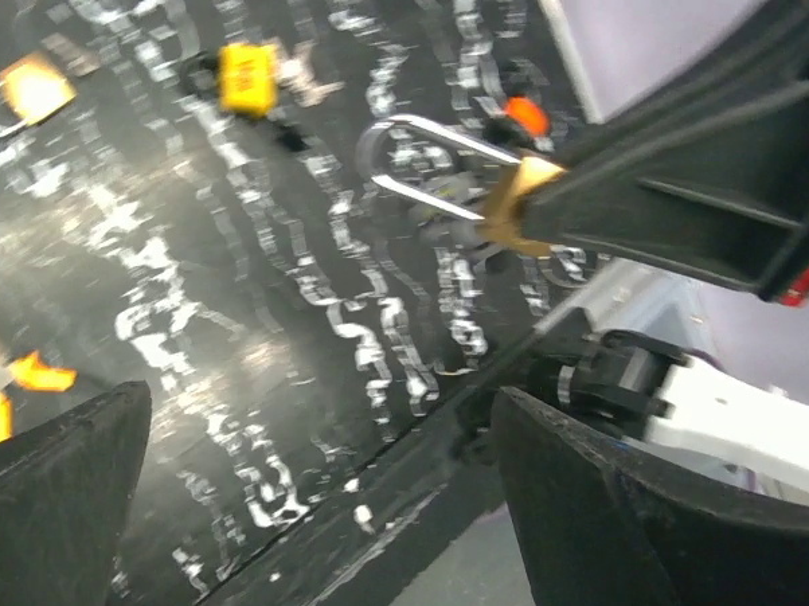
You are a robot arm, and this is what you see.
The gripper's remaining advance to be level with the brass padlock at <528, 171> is 7.0 centimetres.
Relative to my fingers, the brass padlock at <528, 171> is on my right.
